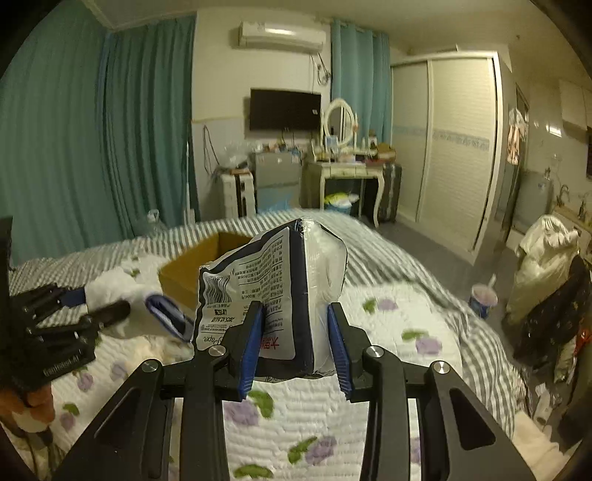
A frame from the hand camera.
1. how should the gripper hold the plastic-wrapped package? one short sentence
Squeeze it gently from both sides so the soft plastic wrap doesn't tear.
2. 3 m — is the wall television @ <285, 111> closer than that to the camera? Return a boolean.
True
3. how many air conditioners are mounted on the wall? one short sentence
There is one air conditioner on the wall.
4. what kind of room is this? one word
Bedroom
